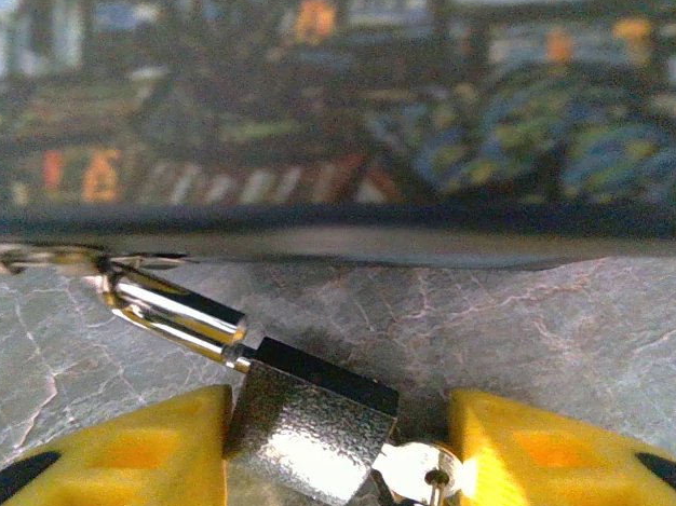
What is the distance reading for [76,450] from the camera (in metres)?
0.066

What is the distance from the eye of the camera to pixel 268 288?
0.336 feet

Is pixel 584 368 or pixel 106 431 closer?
pixel 106 431

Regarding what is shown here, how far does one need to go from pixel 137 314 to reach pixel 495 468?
0.219 feet

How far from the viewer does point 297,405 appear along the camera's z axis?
79 mm

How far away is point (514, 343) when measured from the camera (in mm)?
94

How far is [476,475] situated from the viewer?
76mm

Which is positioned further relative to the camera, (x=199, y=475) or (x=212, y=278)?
(x=212, y=278)

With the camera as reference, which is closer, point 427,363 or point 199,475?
point 199,475

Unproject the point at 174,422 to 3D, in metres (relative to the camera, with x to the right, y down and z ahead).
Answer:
(-0.029, 0.030, 0.075)

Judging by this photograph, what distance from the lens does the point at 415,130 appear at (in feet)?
0.123

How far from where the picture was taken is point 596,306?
93 millimetres

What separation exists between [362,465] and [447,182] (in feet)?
0.205

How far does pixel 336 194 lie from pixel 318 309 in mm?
65

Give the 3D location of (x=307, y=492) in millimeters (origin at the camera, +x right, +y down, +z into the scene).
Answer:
(-6, 47, 83)

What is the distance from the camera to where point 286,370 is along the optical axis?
7.8 cm

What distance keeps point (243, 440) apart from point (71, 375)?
2.13 inches

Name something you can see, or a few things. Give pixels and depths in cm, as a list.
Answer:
- silvery key (419,469): 8.7 cm
- padlock (301,431): 8.0 cm
- blue tin (351,124): 3.8 cm
